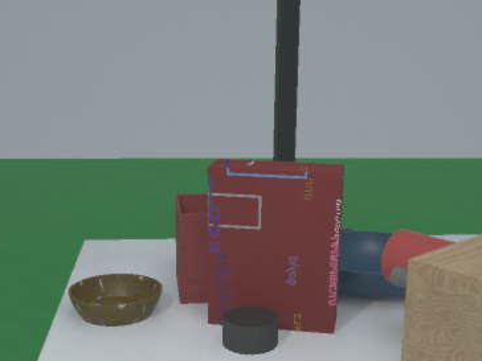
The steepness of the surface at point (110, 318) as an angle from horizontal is 65°.
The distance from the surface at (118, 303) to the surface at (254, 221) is 16.1 cm.
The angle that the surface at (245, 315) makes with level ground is 0°.
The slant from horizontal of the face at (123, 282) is 70°.
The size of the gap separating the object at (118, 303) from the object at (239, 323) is 7.2 cm.
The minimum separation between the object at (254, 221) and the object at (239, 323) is 0.9 cm.
